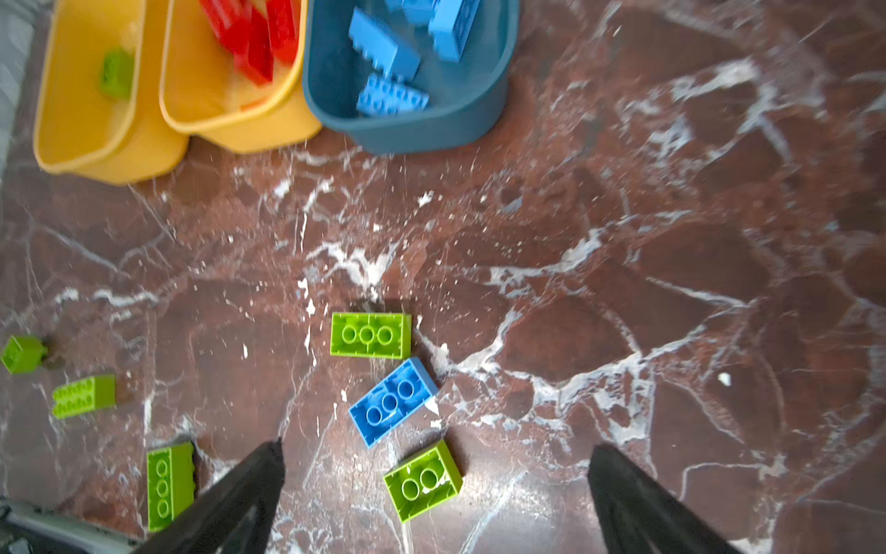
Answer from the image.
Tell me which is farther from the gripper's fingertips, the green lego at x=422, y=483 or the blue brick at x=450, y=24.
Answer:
the blue brick
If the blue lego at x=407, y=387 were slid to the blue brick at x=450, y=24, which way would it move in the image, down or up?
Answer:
up
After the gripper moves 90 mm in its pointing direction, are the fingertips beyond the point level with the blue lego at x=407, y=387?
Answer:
nope
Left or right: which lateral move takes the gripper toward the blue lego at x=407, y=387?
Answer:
left
